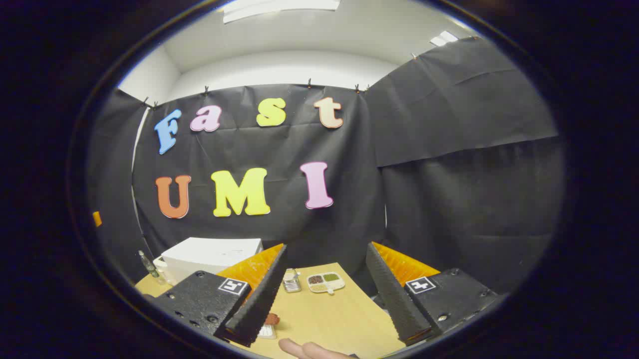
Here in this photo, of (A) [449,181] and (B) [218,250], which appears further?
(A) [449,181]

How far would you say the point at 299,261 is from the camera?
91.1cm

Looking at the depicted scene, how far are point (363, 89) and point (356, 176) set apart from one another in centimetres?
93.7

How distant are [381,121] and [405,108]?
23.4 centimetres

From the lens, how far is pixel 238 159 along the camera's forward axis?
2.840 ft

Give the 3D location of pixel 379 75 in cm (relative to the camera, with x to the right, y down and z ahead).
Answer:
(75.9, -160.8, 152.8)

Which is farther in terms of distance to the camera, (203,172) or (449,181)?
(203,172)

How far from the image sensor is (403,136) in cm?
82.3

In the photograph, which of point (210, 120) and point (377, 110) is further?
point (377, 110)

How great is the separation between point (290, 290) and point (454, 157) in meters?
1.015

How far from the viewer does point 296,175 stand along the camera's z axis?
95.2 cm

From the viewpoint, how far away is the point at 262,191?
0.893 m

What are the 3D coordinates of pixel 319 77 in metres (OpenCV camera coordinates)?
(-0.009, -1.010, 1.060)

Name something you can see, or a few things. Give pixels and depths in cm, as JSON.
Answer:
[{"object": "small divided dish", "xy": [326, 282], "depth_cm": 61.3}]

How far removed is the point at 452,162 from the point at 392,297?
2.598 feet

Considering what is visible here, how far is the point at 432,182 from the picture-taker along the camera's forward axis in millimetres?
696

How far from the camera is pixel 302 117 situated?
989mm

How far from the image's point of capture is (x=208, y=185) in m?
0.790
